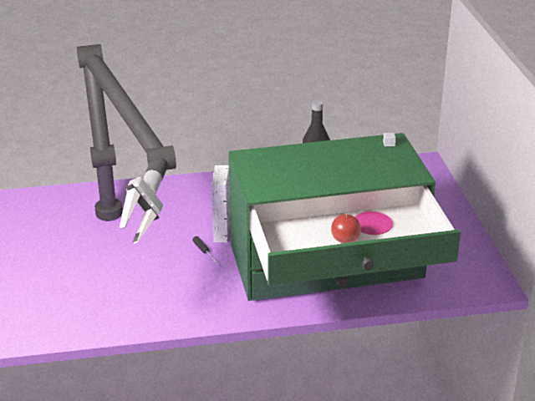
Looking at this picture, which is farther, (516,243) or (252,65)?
(252,65)

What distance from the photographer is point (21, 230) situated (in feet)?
8.95

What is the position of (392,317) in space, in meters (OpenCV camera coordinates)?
(0.300, 0.282, 2.434)

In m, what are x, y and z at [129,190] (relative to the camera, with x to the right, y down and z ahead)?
(-0.309, -0.023, 2.262)

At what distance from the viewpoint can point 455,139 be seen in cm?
291.1

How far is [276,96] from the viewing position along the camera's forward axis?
15.988 ft

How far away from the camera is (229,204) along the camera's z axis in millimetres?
2708

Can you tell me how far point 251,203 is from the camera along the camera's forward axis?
232.2cm

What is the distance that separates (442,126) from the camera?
301.3 cm

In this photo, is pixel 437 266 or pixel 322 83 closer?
pixel 437 266

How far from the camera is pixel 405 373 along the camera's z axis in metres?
3.25

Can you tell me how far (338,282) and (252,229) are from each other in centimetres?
26.2

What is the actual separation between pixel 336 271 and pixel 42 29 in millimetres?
3757

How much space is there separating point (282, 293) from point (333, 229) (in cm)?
25.2

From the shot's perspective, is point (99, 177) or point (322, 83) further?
point (322, 83)

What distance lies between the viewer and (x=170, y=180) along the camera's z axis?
294.0 centimetres

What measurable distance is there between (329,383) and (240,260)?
0.85m

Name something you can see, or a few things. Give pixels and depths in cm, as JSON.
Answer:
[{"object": "screwdriver", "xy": [201, 246], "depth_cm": 263.5}]
